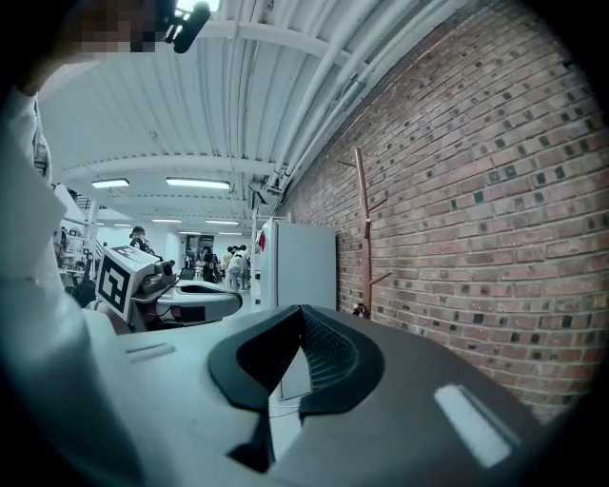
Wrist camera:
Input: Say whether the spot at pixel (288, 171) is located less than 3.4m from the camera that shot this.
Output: yes
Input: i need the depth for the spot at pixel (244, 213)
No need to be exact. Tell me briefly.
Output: Somewhere near 3.9m.
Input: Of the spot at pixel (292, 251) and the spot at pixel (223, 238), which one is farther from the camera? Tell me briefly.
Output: The spot at pixel (223, 238), I'd say.
